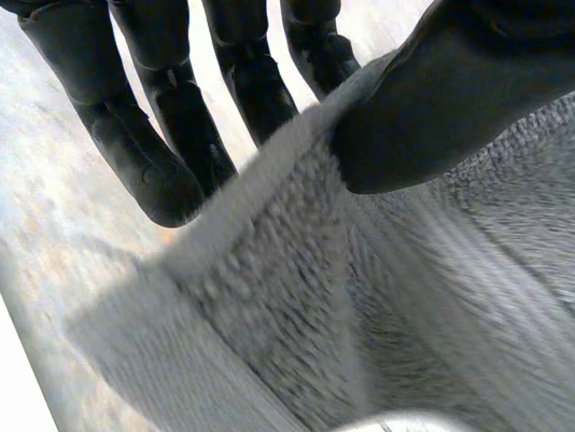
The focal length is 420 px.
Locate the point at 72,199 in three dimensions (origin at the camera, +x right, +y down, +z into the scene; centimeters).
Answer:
(-27.5, -2.0, 54.2)

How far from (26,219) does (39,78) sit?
0.629ft

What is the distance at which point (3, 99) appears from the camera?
1.830ft

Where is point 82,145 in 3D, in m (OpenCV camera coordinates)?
(-0.269, -0.091, 0.556)

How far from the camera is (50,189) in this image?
54.2cm

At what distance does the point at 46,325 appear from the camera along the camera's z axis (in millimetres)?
509

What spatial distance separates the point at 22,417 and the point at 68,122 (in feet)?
1.206

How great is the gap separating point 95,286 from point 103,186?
0.418 feet

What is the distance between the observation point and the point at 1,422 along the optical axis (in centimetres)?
47.6

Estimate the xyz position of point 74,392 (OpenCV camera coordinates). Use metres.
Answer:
(-0.256, 0.213, 0.498)

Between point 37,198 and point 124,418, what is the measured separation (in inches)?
11.62

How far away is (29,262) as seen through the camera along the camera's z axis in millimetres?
521

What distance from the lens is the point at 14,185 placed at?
21.18 inches

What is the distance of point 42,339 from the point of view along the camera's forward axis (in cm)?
50.6

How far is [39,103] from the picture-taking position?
56.1cm

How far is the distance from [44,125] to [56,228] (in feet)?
0.459

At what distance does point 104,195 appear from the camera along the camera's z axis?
54.7cm
